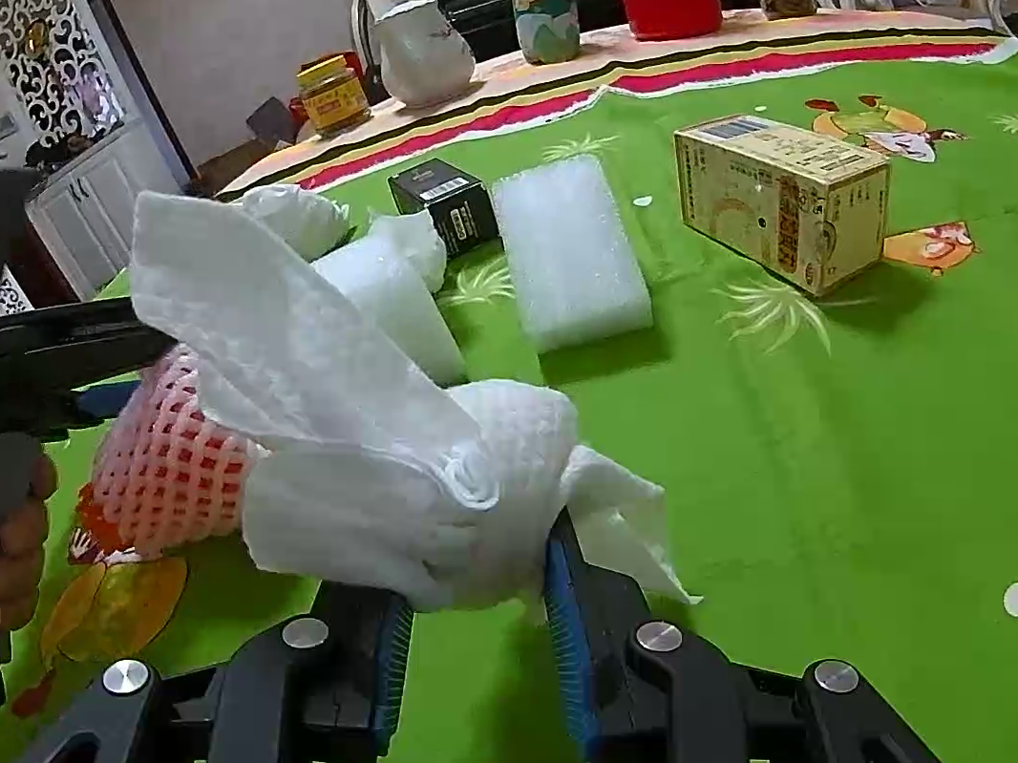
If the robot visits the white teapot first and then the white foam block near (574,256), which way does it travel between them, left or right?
right
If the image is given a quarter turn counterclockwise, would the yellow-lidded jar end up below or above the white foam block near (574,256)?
below
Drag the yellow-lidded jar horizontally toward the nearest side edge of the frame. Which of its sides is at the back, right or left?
right
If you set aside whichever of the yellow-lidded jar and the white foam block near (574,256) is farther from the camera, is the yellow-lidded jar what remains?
no
